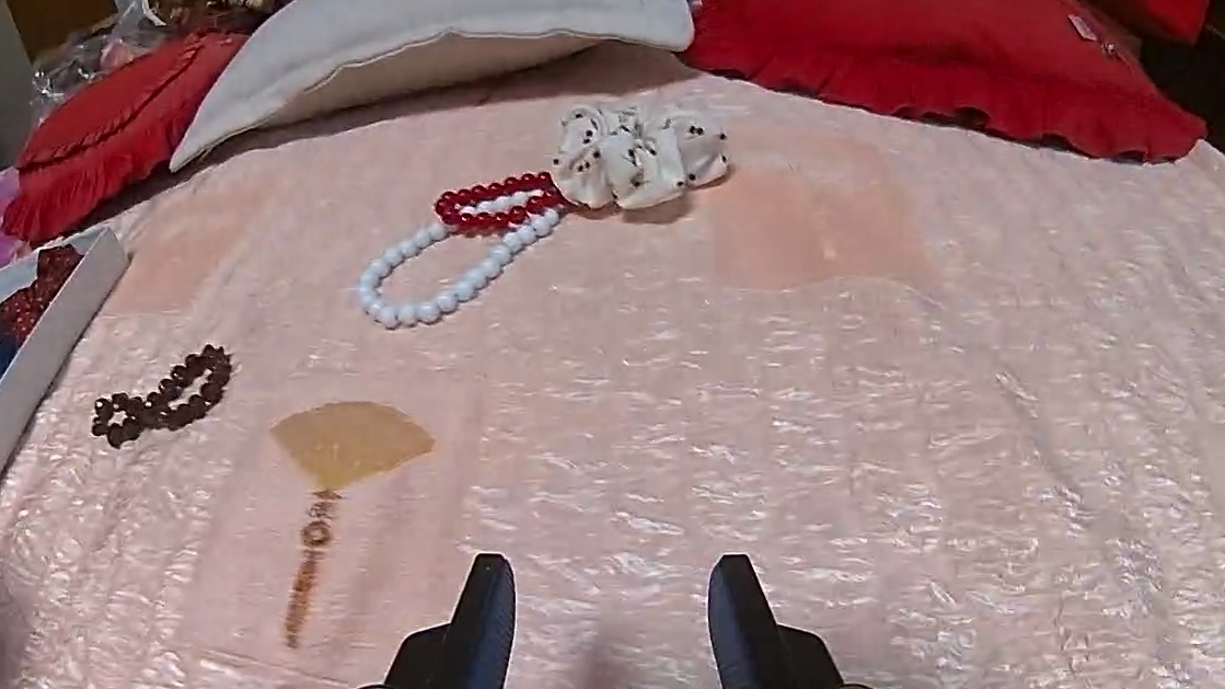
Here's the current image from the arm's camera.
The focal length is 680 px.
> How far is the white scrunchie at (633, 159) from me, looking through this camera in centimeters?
About 29.9 centimeters.
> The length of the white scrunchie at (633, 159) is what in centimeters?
About 8.7 centimeters.
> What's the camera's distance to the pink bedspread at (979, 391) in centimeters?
About 22.2 centimeters.
